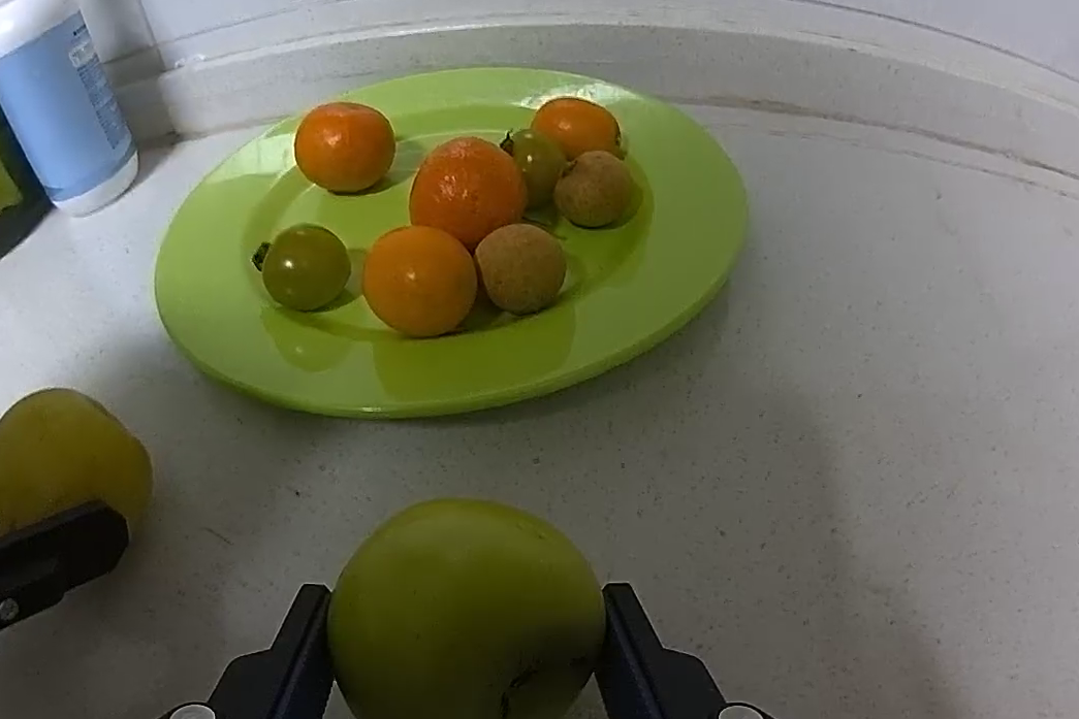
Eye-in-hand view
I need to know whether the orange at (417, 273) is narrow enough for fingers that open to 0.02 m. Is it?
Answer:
no
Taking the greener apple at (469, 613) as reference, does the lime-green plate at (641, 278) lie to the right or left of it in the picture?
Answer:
right
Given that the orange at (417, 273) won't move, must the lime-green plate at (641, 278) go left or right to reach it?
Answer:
left
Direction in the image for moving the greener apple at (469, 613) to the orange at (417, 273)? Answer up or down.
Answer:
up
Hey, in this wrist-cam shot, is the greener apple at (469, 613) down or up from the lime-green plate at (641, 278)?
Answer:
down
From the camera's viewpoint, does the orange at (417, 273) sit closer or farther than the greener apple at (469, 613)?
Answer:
farther
